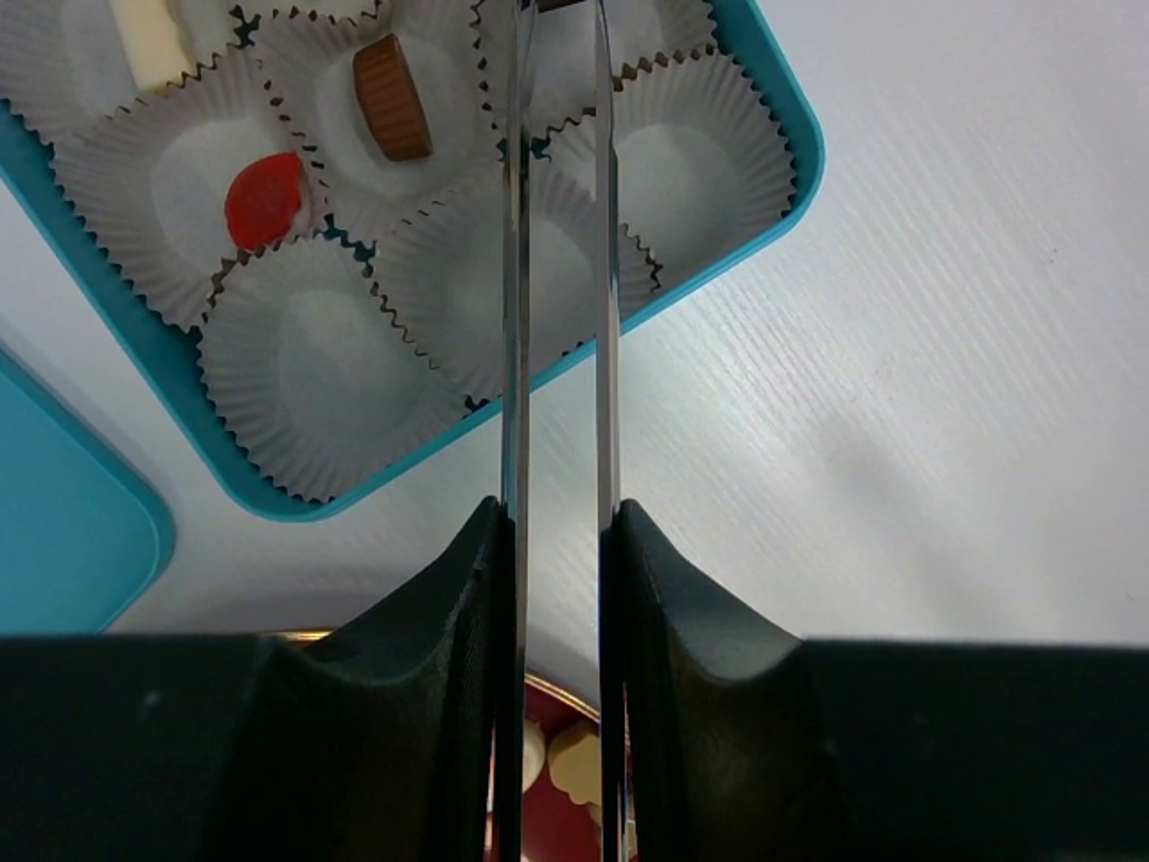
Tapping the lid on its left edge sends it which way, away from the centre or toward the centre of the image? toward the centre
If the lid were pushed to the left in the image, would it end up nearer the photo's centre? no
